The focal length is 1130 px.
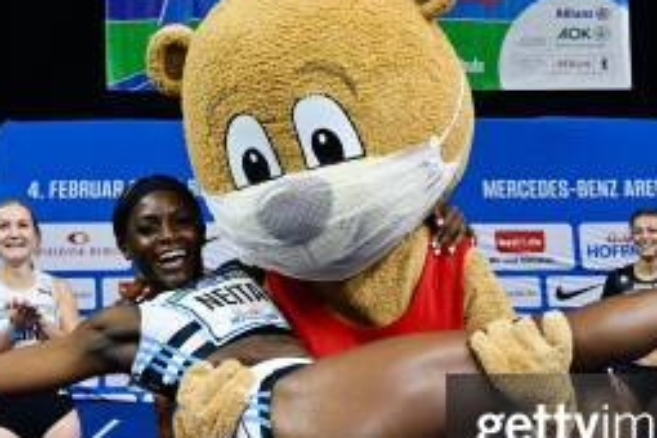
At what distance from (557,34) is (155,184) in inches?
357

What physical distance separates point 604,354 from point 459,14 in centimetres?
980

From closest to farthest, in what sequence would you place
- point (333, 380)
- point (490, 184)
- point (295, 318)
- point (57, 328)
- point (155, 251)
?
1. point (333, 380)
2. point (295, 318)
3. point (155, 251)
4. point (57, 328)
5. point (490, 184)

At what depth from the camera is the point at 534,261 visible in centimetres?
1104

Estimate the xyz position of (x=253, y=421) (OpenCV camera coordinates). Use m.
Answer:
(-0.12, 0.32, 1.78)

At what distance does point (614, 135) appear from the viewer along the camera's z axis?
11159 millimetres

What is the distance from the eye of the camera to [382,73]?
1.94 m

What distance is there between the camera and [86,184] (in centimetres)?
1101

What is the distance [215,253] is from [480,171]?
2.80 m

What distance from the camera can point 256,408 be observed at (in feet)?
5.84

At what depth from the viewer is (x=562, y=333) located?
1772 millimetres

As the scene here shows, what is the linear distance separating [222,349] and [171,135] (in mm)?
9367

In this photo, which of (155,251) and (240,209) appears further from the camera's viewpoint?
(155,251)

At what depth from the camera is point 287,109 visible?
193 centimetres

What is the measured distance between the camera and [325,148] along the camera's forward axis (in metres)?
1.92

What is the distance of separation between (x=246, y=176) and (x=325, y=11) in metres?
0.32

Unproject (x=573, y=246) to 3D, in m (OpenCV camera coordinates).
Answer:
(2.38, 0.27, 11.02)

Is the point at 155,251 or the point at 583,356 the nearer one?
the point at 583,356

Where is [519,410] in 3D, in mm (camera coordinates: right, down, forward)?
(295, 298, 1741)

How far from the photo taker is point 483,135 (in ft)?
36.5

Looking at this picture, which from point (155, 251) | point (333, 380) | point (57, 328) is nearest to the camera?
point (333, 380)

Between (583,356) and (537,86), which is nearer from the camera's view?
(583,356)

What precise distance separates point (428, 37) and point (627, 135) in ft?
31.1
